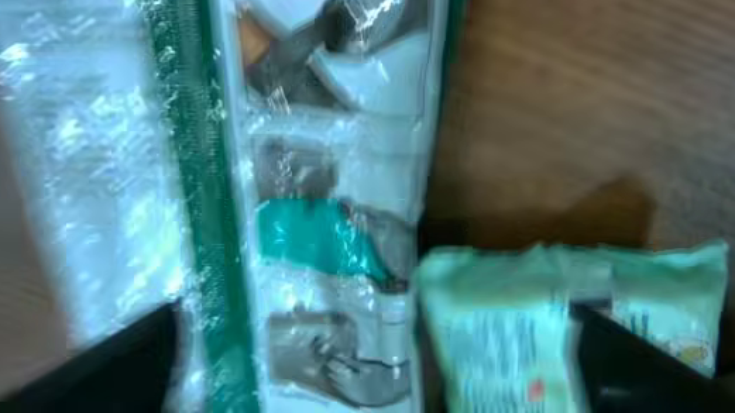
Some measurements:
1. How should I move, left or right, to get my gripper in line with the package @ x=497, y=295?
right
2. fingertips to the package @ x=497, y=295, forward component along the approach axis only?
1.1in
